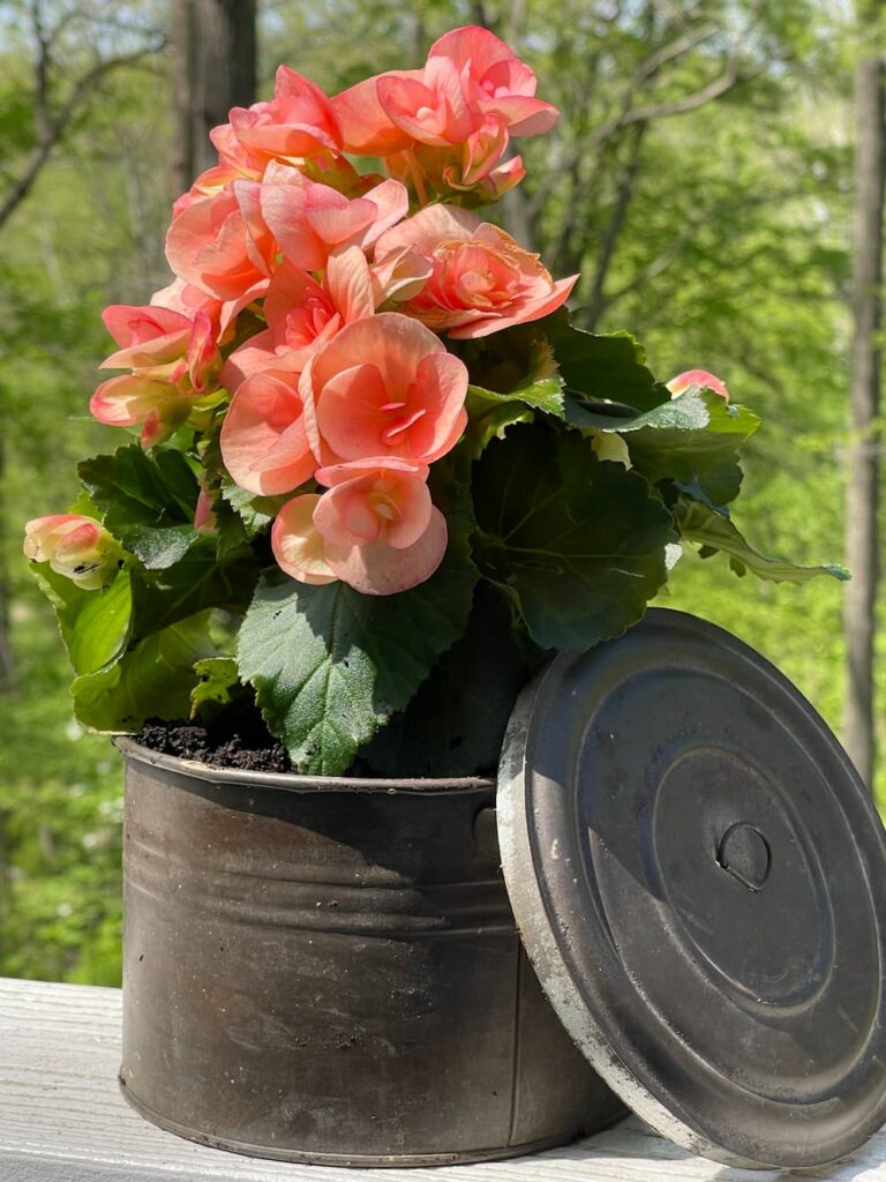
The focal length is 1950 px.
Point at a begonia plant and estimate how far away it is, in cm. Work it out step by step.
Position in the image: (374, 441)
Opposite edges: (273, 731), (509, 51)
Apparent size = √((509 − 273)² + (731 − 51)²) = 720 px
Physical size ≈ 24.2 cm
Depth = focal length × physical size / apparent size = 1950 × 24.2 / 720 = 65.5 cm
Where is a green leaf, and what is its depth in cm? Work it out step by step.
Position in the image: (346, 657)
Opposite edges: (261, 709), (474, 580)
Apparent size = √((474 − 261)² + (709 − 580)²) = 249 px
Physical size ≈ 8.1 cm
Depth = focal length × physical size / apparent size = 1950 × 8.1 / 249 = 63.4 cm
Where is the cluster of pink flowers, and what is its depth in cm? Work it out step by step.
Position in the image: (342, 301)
Opposite edges: (276, 556), (455, 32)
Apparent size = √((455 − 276)² + (556 − 32)²) = 554 px
Physical size ≈ 18.3 cm
Depth = focal length × physical size / apparent size = 1950 × 18.3 / 554 = 64.4 cm
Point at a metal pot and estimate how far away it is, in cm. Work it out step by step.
Position in the image: (336, 973)
Opposite edges: (127, 838), (584, 1132)
Apparent size = √((584 − 127)² + (1132 − 838)²) = 543 px
Physical size ≈ 18.0 cm
Depth = focal length × physical size / apparent size = 1950 × 18.0 / 543 = 64.6 cm
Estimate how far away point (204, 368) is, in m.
0.654
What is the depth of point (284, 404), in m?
0.630
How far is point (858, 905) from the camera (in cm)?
69.5
